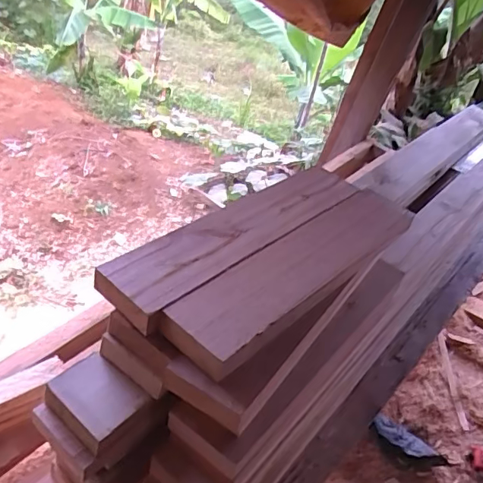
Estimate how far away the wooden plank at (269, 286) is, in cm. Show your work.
Opposite edges: (182, 353), (380, 196)
True size ≈ 28.6 cm
Size in the image = sqrt((380 - 182)^2 + (353 - 196)^2) = 253 px
Focal length ≈ 490 px
Distance from the camera = focal length * true size / size in the image = 490 * 28.6 / 253 = 55.4 cm
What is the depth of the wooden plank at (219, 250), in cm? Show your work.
Opposite edges: (116, 308), (321, 169)
True size ≈ 29.7 cm
Size in the image = sqrt((321 - 116)^2 + (308 - 169)^2) = 248 px
Distance from the camera = focal length * true size / size in the image = 490 * 29.7 / 248 = 58.7 cm
